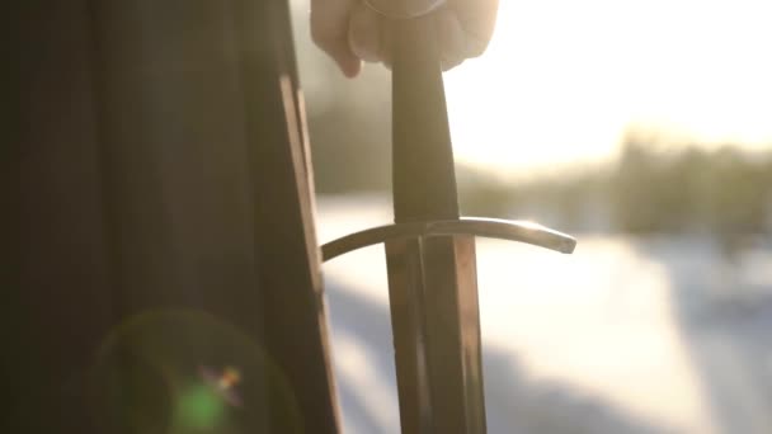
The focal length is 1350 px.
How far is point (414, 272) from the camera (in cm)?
93.2
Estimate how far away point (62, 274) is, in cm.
84.8
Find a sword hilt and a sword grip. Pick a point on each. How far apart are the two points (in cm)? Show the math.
Sword hilt: pixel (453, 227), depth ≈ 90.2 cm
Sword grip: pixel (420, 126), depth ≈ 93.9 cm
Difference in the image plane ≈ 7.3 cm
Depth difference = 93.9 − 90.2 = 3.7 cm
Total distance = √(difference in the image plane² + depth difference²) = √(7.3² + 3.7²) = 8.2 cm
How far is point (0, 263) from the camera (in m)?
0.829
